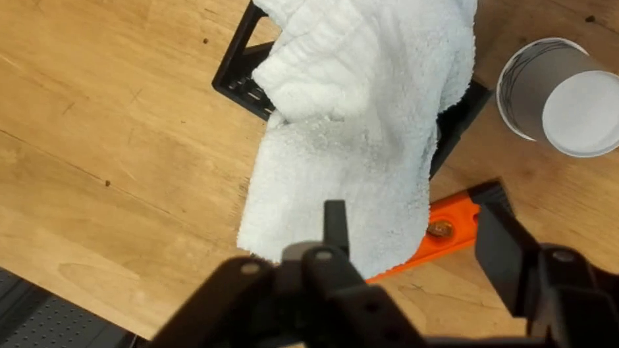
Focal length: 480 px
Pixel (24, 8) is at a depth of 16.6 inches.
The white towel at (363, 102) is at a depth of 8.7 inches.
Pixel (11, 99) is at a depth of 17.9 inches.
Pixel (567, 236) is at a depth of 15.4 inches.
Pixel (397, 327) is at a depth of 3.6 inches.
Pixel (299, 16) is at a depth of 8.9 inches.
